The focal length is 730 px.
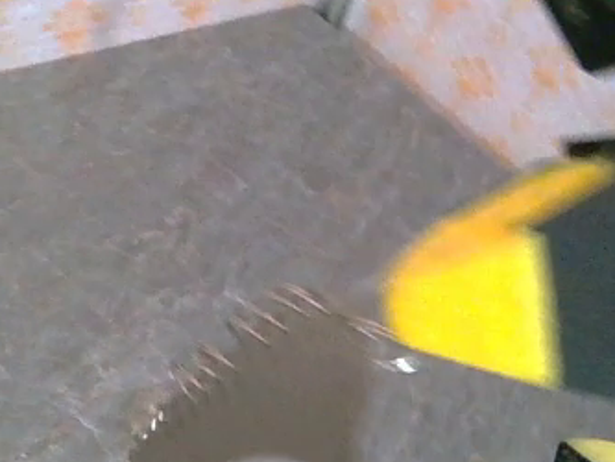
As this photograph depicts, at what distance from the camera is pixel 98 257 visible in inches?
20.77

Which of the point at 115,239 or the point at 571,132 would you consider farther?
the point at 571,132

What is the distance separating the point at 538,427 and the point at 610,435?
0.061 meters

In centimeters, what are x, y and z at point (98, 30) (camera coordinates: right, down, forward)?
(-20.1, -19.2, 67.9)

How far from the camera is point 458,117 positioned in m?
0.833

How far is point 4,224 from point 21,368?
12.3cm

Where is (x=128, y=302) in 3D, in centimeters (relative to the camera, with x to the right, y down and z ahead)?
(-12.7, 5.0, 51.0)

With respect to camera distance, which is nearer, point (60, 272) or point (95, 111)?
point (60, 272)

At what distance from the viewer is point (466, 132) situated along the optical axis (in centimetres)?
83.3

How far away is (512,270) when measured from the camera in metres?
0.162

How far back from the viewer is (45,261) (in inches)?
20.09

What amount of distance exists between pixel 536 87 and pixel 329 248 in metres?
0.307

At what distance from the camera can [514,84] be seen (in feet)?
2.525

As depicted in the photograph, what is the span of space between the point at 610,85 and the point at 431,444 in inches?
15.59

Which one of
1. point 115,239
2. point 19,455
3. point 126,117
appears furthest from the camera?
point 126,117

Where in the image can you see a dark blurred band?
[228,414]

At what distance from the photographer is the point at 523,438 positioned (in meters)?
0.537

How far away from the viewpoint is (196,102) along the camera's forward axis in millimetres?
681
